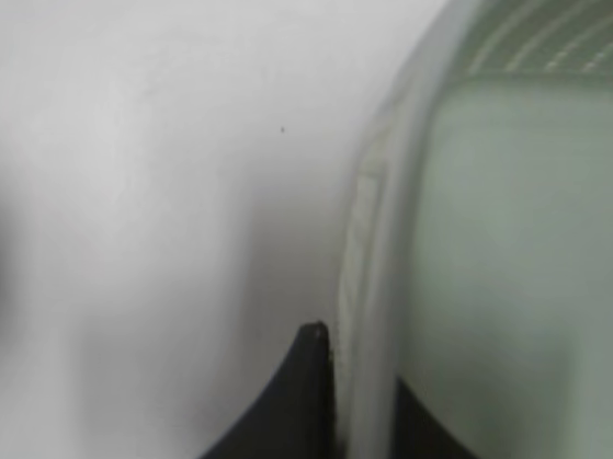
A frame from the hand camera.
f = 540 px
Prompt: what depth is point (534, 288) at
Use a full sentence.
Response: From the viewpoint of this photo, point (534, 288) is 19.2 cm away.

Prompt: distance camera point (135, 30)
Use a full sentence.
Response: In this image, the depth of point (135, 30) is roughly 17.1 cm.

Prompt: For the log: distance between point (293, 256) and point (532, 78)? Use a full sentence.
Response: The distance of point (293, 256) from point (532, 78) is about 10.2 cm.

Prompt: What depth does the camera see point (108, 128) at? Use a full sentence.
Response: Measured from the camera, point (108, 128) is 17.3 cm away.

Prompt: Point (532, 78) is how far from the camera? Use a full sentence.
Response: Measured from the camera, point (532, 78) is 18.2 cm away.

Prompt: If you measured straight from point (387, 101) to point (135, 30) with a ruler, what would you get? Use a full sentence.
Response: The 3D distance between point (387, 101) and point (135, 30) comes to 8.4 cm.

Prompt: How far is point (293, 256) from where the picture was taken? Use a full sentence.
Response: Point (293, 256) sits 18.2 cm from the camera.

